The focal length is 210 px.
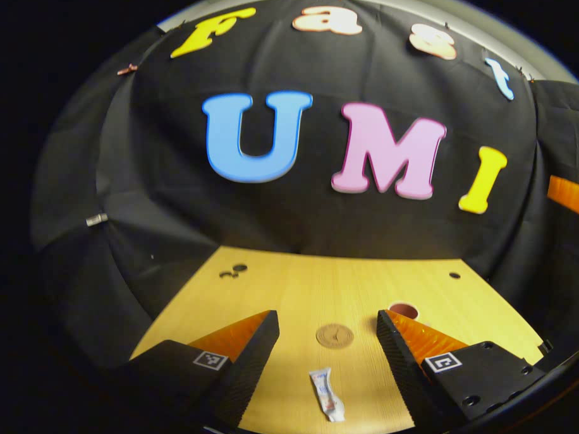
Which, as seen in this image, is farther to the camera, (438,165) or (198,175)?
(198,175)

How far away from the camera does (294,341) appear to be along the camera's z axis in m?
0.39

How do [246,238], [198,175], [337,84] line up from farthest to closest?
[246,238] > [198,175] > [337,84]

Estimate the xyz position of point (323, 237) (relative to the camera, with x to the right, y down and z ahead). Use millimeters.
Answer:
(124, 83, 721)

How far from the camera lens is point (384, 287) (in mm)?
584

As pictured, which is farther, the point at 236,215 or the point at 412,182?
the point at 236,215

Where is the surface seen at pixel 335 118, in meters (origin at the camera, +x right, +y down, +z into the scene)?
(0.122, -0.333, 0.523)

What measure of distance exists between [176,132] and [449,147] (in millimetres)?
935

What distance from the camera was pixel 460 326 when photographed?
13.51 inches

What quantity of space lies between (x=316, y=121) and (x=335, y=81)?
16.4 cm

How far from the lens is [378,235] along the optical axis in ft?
2.24

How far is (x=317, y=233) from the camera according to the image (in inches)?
28.19

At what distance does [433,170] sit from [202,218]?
33.56 inches

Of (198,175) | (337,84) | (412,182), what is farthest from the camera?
(198,175)

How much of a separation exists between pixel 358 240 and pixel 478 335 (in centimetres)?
58.2

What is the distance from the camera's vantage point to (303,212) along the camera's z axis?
0.68 meters

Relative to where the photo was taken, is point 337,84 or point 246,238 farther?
point 246,238

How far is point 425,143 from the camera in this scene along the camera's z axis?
501mm

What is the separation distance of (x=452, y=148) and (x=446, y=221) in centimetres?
32.6

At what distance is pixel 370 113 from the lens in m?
0.49

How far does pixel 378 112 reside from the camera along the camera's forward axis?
48.6 cm

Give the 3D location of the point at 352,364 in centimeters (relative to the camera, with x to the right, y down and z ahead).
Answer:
(11.2, 35.5, 30.5)

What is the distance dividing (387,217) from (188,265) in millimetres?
809
